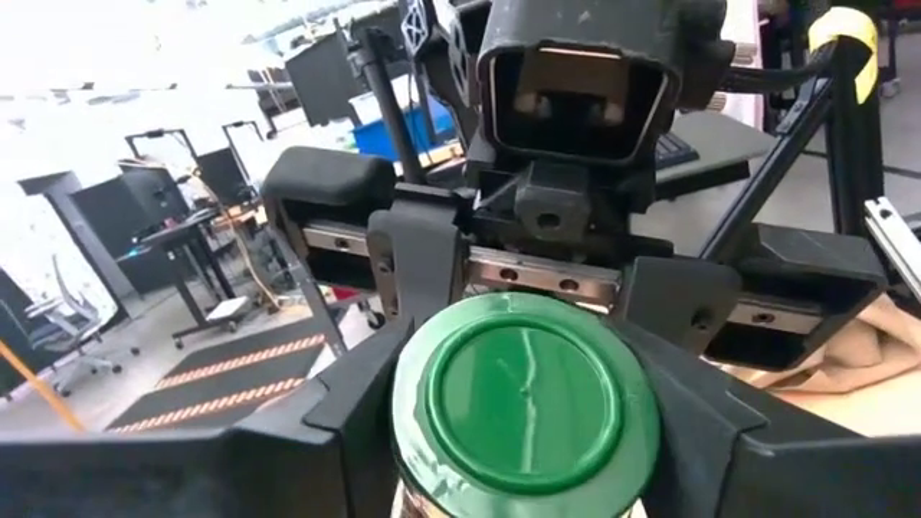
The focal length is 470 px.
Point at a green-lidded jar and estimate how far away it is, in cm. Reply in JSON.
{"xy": [525, 412], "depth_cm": 7.5}
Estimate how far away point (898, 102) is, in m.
3.520
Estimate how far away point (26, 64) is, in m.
4.457
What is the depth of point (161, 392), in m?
3.268
